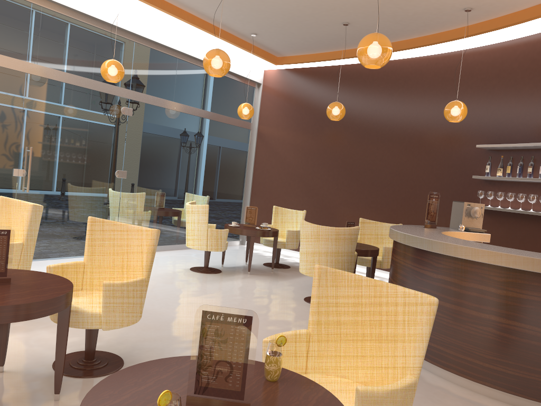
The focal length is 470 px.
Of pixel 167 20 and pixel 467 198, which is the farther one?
pixel 167 20

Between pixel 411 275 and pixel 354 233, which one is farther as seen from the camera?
pixel 354 233

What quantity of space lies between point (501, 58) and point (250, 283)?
4839 millimetres

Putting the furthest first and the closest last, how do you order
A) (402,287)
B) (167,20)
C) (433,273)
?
(167,20)
(433,273)
(402,287)

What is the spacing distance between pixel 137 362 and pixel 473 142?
581cm

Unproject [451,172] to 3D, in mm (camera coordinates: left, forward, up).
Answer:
(-2838, 7347, 485)

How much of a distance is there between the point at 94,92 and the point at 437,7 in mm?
4988

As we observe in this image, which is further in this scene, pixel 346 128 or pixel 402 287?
pixel 346 128

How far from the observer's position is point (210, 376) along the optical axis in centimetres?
152

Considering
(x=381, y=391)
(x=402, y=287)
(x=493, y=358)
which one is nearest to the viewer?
(x=381, y=391)

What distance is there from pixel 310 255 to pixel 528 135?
3430 mm

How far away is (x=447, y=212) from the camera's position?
24.2 ft

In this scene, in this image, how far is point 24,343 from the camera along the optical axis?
358 cm

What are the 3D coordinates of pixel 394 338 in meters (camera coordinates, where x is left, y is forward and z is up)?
(-0.60, 2.27, -0.66)

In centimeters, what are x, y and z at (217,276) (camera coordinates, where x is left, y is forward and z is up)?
(77, 676, -106)

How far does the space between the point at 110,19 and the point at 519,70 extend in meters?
5.89

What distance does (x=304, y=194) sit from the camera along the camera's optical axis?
30.8 ft

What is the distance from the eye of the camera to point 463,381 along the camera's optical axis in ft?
12.0

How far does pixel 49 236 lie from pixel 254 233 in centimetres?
291

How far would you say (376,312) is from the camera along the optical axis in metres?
2.38

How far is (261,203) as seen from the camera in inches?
393

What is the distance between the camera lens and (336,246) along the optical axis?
217 inches

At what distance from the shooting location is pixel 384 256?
681cm
